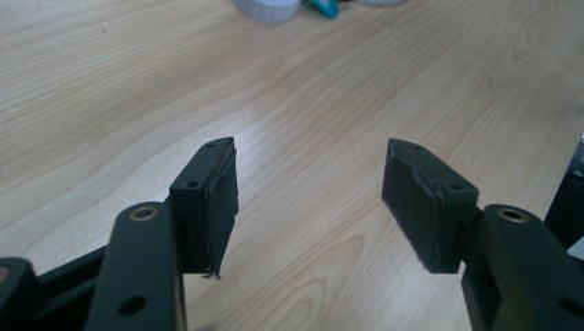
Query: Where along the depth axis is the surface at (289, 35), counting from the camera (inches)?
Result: 9.4 inches
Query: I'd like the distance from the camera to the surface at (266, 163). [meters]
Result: 0.188 meters
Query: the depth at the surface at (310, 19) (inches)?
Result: 10.0 inches
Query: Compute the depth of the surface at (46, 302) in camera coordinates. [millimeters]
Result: 62 millimeters
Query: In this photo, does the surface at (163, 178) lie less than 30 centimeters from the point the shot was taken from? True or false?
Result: true
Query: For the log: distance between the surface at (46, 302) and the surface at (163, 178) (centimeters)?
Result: 10.8 centimeters
